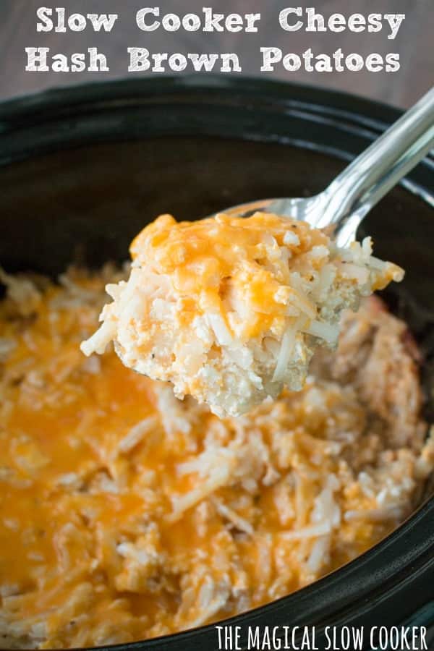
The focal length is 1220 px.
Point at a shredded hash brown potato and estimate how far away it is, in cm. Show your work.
Pixel: (233, 305)
Edges: (82, 344), (401, 270)
Apparent span = √((401 - 82)² + (344 - 270)²) = 327 px
True span ≈ 9.5 cm
Depth = focal length × true span / apparent span = 1220 × 9.5 / 327 = 35.4 cm
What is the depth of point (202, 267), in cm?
35.0
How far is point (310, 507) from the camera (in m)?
0.426
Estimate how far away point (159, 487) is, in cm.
43.7
